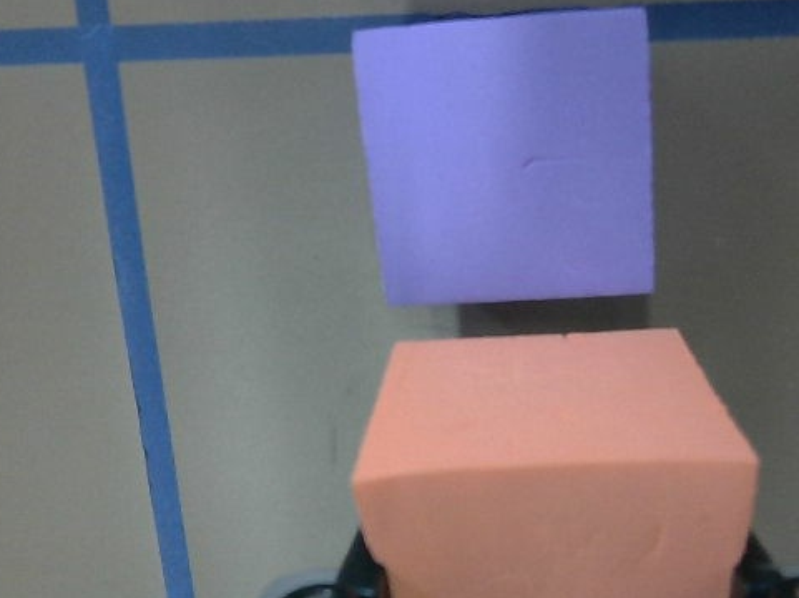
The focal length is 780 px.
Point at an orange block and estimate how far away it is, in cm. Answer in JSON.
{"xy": [555, 487], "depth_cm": 12.0}
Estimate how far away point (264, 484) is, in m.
0.255
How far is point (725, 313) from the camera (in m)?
0.231
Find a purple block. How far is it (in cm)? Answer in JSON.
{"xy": [514, 158], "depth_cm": 16.2}
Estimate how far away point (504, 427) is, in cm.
13.1
